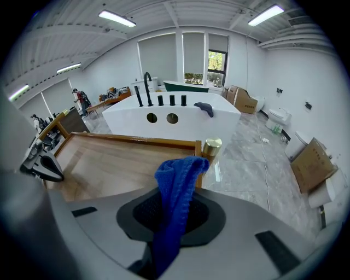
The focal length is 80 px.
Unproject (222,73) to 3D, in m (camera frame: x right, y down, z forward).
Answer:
(1.935, -2.806, 2.382)

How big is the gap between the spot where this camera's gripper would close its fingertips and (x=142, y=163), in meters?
0.07

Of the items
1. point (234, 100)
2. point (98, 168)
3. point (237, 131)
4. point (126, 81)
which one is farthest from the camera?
point (126, 81)

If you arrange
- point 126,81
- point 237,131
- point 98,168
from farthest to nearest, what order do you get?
point 126,81 > point 237,131 > point 98,168

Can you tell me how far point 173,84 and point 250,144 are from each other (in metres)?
2.11

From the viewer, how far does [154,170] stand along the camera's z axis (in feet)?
0.47

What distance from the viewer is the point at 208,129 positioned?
2.326ft

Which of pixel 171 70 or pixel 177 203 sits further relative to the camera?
pixel 171 70

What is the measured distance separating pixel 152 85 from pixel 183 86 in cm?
157.2

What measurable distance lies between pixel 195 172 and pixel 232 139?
140.8 cm

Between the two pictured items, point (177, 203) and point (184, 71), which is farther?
point (184, 71)

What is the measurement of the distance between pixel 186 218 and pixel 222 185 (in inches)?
33.77

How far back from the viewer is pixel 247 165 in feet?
2.64

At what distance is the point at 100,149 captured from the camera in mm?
192

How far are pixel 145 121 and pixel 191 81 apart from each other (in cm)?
329.9

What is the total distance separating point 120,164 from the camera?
0.16 meters

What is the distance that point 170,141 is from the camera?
17.1cm

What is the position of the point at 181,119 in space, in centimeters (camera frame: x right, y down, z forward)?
(7.8, -22.0, 71.6)

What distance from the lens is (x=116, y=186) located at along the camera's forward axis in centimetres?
12.4

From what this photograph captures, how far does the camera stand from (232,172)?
0.78m

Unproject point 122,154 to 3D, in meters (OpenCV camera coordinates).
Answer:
(-0.115, 0.022, 0.174)

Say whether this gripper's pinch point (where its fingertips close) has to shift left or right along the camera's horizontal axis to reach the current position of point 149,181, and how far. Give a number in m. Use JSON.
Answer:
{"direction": "left", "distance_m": 0.032}

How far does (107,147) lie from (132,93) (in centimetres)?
411.3

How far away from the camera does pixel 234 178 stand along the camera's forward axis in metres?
0.72

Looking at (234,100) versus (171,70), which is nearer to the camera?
(234,100)

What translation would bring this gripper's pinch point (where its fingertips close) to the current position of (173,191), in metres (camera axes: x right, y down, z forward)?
(0.008, -0.009, -0.034)

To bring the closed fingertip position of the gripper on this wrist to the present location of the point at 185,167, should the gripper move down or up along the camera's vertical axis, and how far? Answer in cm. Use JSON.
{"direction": "up", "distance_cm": 3.0}
